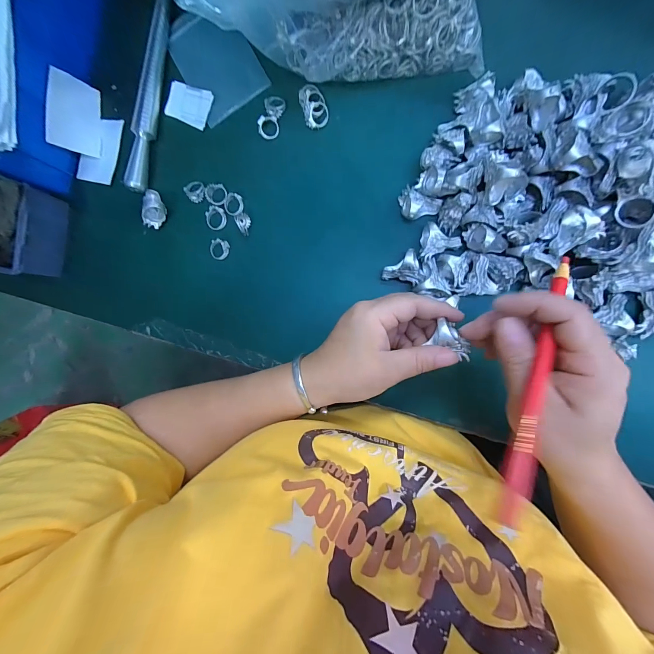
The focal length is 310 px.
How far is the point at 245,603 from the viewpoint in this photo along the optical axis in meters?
0.119

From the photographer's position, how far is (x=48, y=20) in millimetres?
291

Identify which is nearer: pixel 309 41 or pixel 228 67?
pixel 309 41

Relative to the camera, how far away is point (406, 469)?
0.212 m

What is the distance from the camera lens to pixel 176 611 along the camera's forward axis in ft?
0.366

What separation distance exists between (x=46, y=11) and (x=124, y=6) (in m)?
0.081

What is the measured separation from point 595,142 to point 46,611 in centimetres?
40.4

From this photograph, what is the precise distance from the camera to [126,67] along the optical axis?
353 millimetres

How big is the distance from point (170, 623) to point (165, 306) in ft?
0.986

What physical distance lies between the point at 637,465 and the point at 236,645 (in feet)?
1.160

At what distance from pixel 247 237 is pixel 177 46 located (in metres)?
0.221

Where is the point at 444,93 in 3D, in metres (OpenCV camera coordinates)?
(0.114, -0.227, 0.296)

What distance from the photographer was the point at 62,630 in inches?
3.94

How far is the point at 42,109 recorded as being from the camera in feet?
1.003

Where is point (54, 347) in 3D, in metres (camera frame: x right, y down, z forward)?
(-1.172, 0.090, 1.311)

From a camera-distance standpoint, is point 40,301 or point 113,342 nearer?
point 40,301

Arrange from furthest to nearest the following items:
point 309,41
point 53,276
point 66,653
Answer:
1. point 53,276
2. point 309,41
3. point 66,653

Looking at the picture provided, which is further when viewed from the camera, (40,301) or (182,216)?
(40,301)

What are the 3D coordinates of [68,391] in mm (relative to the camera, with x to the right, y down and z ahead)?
(-1073, 267, 1268)

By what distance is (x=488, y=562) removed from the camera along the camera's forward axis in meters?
0.168

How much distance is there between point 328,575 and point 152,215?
35.6cm

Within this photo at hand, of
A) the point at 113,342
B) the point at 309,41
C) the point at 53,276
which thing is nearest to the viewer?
the point at 309,41

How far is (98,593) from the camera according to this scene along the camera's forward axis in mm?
111
